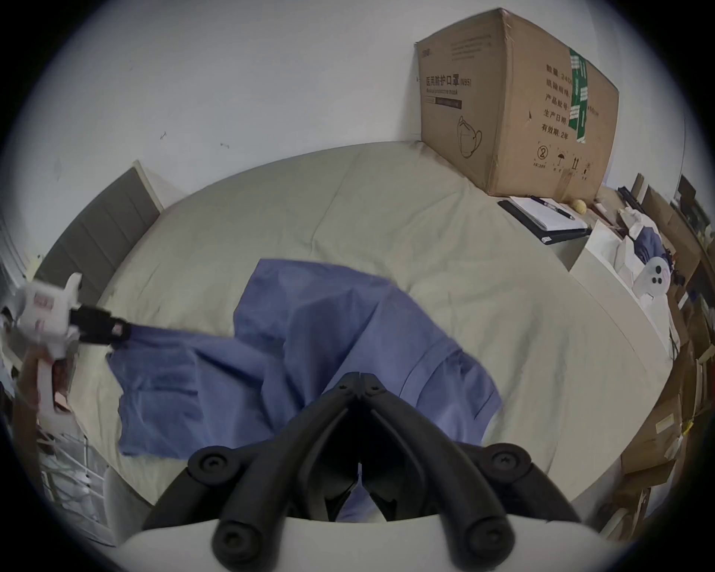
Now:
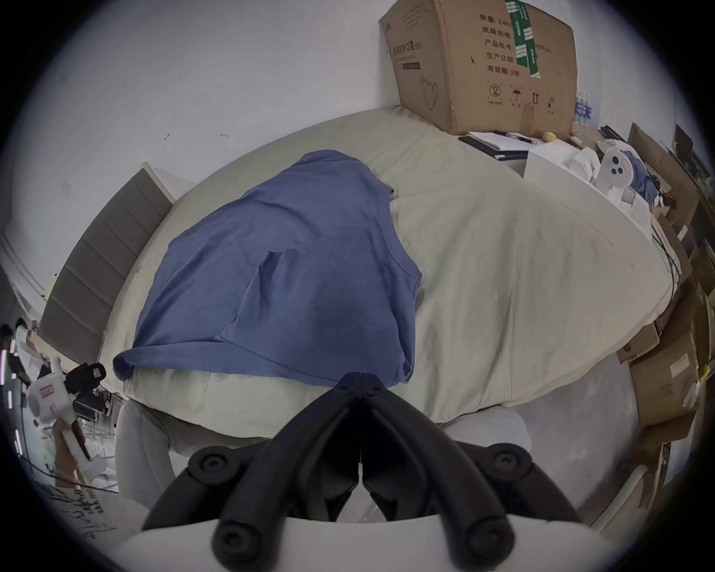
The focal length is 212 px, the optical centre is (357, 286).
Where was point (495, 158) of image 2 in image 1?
[542, 241]
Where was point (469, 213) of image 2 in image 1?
[529, 335]
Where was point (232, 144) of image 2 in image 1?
[231, 157]
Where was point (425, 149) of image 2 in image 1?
[468, 217]
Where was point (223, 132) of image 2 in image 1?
[223, 141]
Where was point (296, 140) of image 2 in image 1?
[305, 166]
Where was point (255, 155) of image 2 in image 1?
[255, 176]
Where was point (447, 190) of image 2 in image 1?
[504, 293]
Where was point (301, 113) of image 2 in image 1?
[312, 133]
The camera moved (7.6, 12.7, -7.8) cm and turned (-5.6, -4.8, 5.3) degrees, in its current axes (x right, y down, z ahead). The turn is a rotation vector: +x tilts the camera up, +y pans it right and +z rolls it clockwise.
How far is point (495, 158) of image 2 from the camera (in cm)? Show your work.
Match in image 1: (542, 241)
Lens distortion: too large to triangulate
Estimated depth ≈ 34.2 cm
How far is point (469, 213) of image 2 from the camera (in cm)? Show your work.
Match in image 1: (529, 335)
Lens distortion: too large to triangulate
Estimated depth ≈ 26.9 cm
